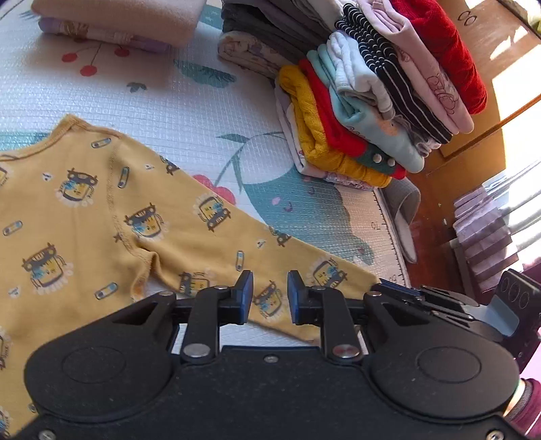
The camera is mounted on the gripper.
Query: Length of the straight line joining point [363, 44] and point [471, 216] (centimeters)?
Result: 64.3 cm
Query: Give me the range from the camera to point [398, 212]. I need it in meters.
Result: 0.508 m
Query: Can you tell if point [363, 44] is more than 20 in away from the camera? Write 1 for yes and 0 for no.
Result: 0
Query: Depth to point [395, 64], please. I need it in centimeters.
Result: 20.9 cm
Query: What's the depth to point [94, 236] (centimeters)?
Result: 15.9 cm
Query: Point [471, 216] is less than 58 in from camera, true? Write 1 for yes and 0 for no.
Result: 1
